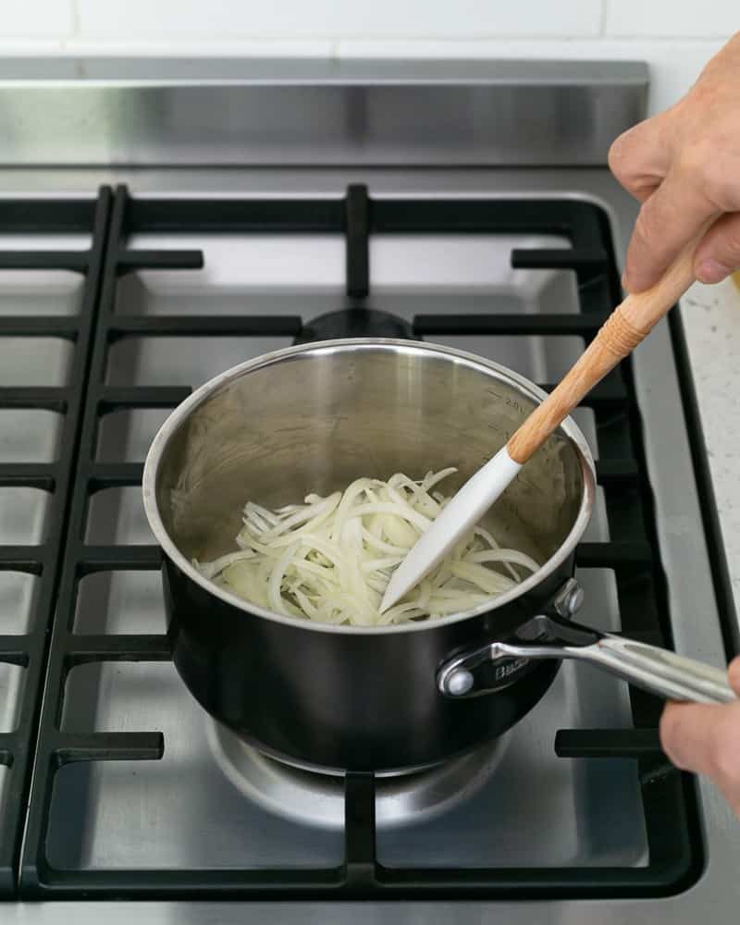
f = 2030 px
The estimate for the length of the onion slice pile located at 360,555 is 16 centimeters.
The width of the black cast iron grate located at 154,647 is 33 centimeters.
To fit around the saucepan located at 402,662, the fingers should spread 19 centimeters.
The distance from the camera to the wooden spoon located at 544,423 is 86 centimeters.
